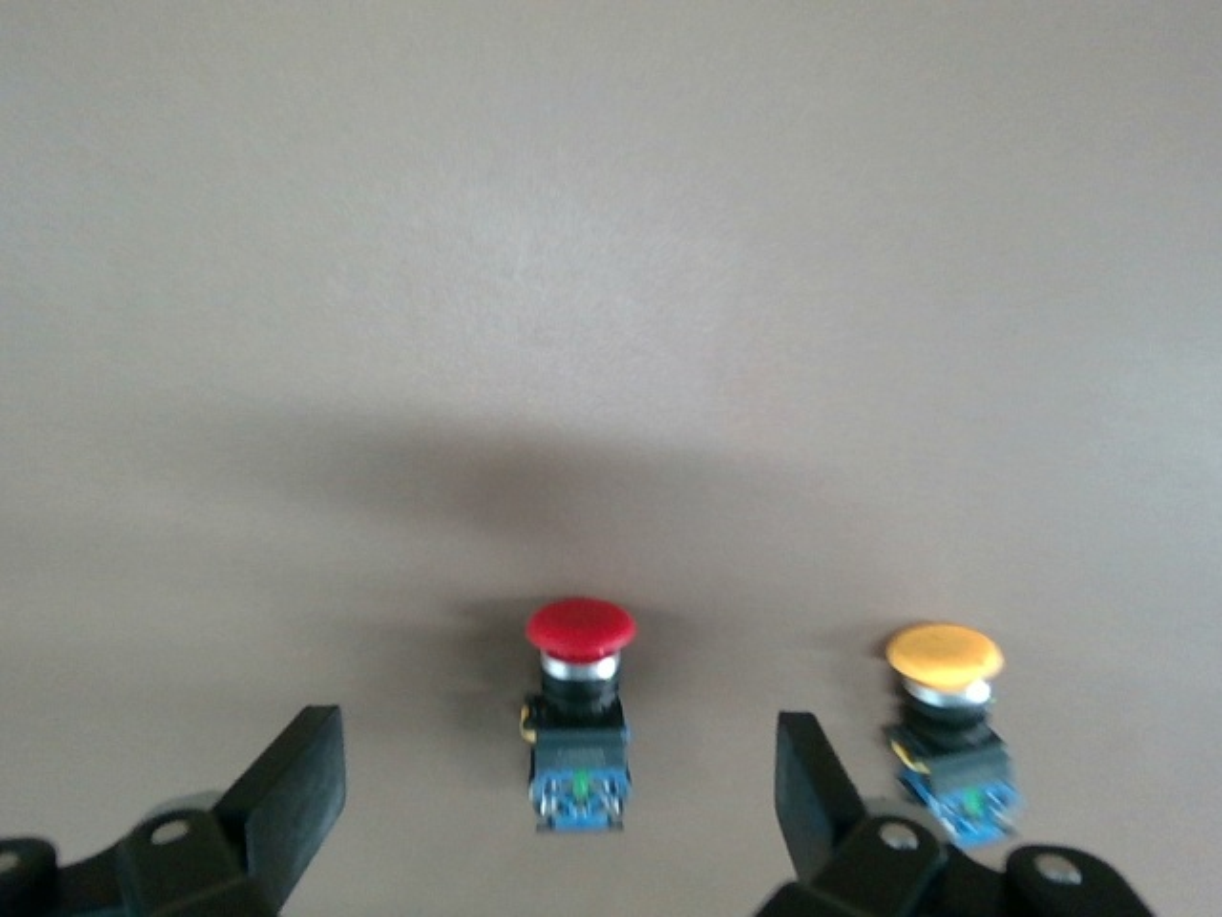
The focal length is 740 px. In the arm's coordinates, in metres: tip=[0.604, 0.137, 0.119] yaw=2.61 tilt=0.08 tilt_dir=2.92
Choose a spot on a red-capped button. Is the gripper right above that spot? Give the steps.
Red-capped button: pixel (579, 631)
Spot straight below the gripper: (559, 589)
Error right in the picture: about 0.007 m
Error up in the picture: about -0.010 m
Picture right, in the arm's axes = (cos(yaw), sin(yaw)) = (cos(2.61), sin(2.61)) = (-0.862, 0.507)
Picture up, in the arm's axes = (-sin(yaw), cos(yaw)) = (-0.507, -0.862)
Move = error right * picture right + error up * picture up = 0.007 * (-0.862, 0.507) + (-0.010) * (-0.507, -0.862) = (-0.001, 0.012) m
New position = tip + move = (0.604, 0.137) + (-0.001, 0.012) = (0.603, 0.149) m
Distance to move = sqrt((-0.001)^2 + 0.012^2) = 0.012 m
Lined up (within 0.02 m)? 0.012 < 0.02, so yes
